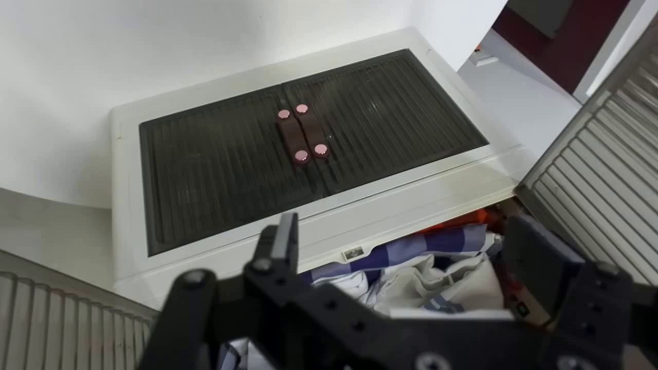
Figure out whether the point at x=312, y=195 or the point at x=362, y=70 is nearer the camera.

Looking at the point at x=362, y=70 and the point at x=312, y=195, the camera sits closer to the point at x=312, y=195.

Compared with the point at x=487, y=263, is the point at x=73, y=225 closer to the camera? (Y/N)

N

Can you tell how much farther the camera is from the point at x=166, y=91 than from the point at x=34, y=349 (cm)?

The extra depth of the point at x=166, y=91 over the point at x=34, y=349 is 27.5 centimeters.

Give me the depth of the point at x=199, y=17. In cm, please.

The image puts the point at x=199, y=17 at a depth of 43.5 centimeters.

